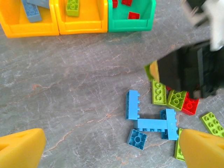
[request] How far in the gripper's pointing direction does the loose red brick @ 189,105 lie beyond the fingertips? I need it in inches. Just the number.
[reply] 7.9
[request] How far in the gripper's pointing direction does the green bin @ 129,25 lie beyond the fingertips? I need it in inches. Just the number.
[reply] 12.6
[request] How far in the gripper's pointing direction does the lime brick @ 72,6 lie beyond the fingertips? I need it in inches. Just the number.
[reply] 14.3
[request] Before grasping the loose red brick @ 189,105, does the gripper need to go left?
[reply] No
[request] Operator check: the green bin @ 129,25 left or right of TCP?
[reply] right
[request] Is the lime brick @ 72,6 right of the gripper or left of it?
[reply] left
